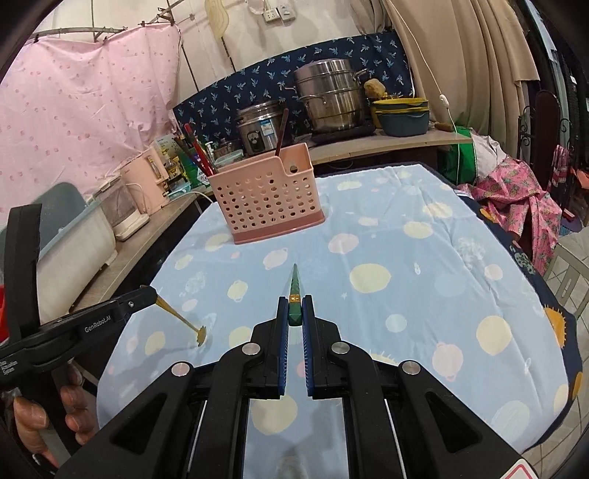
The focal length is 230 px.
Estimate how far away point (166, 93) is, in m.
1.011
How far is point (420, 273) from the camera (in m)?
0.260
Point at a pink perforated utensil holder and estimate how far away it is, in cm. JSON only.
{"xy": [267, 195], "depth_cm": 39.1}
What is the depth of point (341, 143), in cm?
84.7
